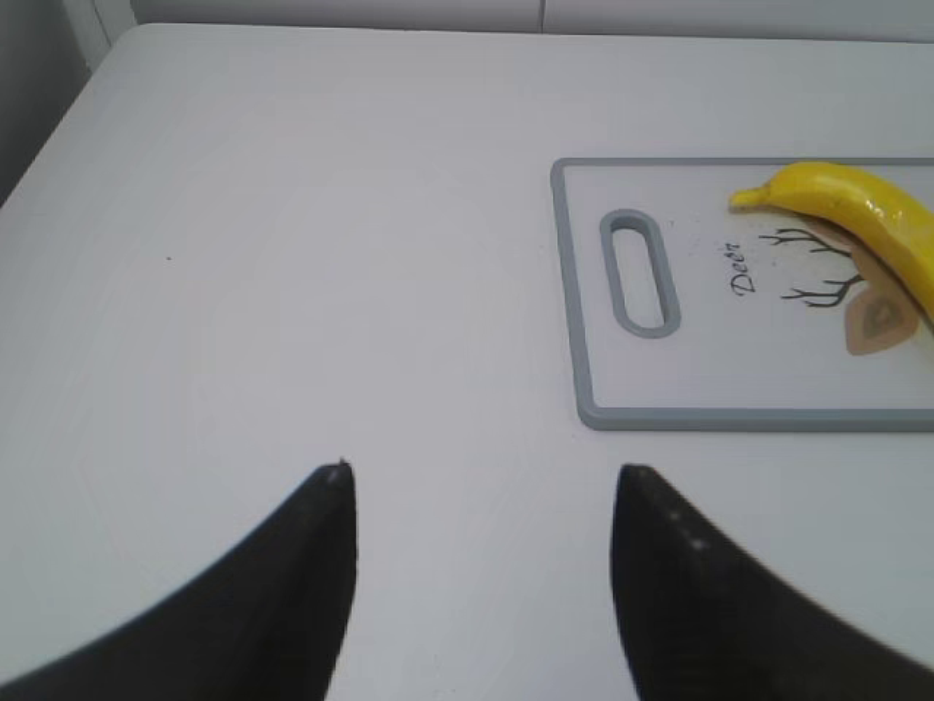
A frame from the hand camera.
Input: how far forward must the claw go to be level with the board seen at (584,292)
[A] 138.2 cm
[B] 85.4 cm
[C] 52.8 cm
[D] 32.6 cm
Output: [D] 32.6 cm
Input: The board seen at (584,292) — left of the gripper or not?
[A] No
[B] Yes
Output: [A] No
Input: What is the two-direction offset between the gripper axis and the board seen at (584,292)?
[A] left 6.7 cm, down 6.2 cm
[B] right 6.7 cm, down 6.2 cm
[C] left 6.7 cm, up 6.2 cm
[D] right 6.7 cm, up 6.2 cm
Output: [B] right 6.7 cm, down 6.2 cm
